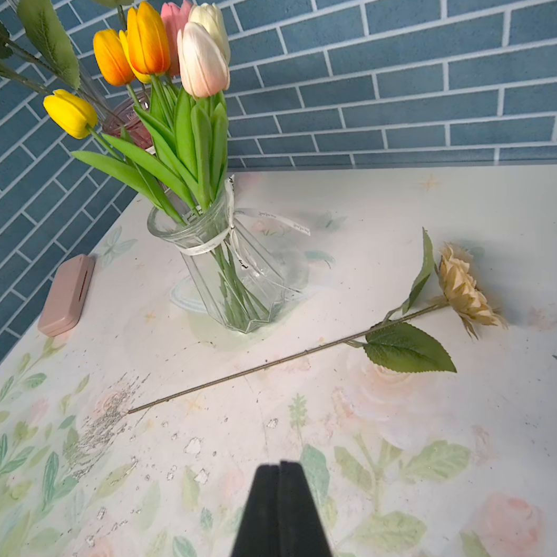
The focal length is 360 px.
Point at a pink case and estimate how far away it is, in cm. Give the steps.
Location: (63, 306)
Edges: (52, 336), (82, 254)
Apparent size = √((82 - 52)² + (336 - 254)²) = 87 px
True size ≈ 15.7 cm
Distance = focal length × true size / apparent size = 360 × 15.7 / 87 = 65.0 cm
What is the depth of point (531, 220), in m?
0.42
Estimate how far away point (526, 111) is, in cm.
44.7
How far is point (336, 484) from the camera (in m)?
0.34
